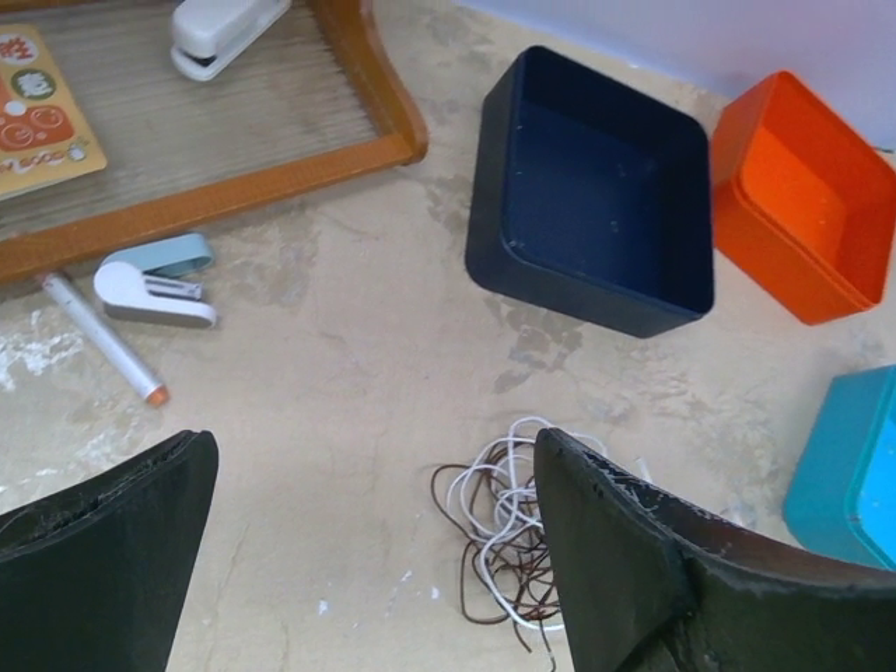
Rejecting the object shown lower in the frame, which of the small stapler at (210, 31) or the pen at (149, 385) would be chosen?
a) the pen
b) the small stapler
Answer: b
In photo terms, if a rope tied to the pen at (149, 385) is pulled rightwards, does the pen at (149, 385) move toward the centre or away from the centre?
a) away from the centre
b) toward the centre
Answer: b
